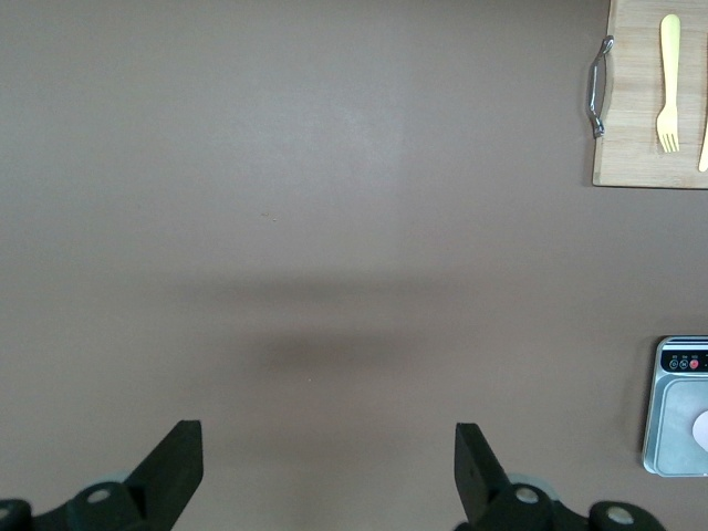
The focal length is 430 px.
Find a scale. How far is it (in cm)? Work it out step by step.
Pixel: (678, 412)
Opposite edges: (674, 336), (674, 477)
Span in the image = 477 - 336 = 141 px
True span: about 20.2 cm
Depth = focal length * true span / span in the image = 430 * 20.2 / 141 = 61.6 cm
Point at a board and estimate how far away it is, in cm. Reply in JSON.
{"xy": [643, 133], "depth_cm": 52.9}
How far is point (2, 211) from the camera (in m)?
0.506
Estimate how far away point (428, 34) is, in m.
0.501
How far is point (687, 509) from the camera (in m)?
0.644
